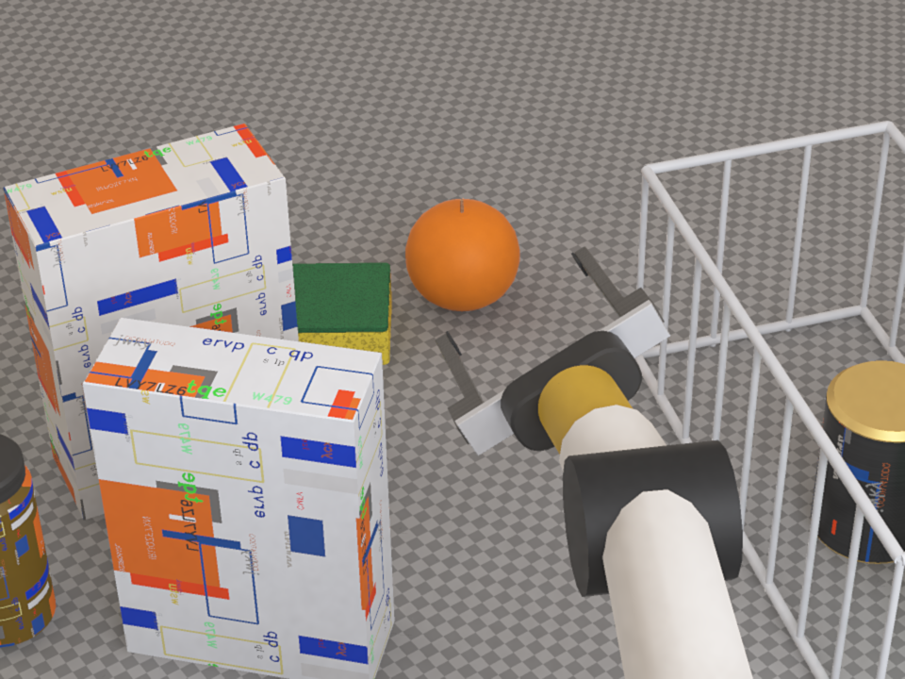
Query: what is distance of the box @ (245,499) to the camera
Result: Around 1.13 m.
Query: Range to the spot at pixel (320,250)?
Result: Around 1.55 m.
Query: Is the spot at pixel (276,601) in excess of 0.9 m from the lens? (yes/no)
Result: Yes.
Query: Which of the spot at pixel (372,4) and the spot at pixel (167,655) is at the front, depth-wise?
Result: The spot at pixel (167,655).
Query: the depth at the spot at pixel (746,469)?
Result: Around 1.26 m.
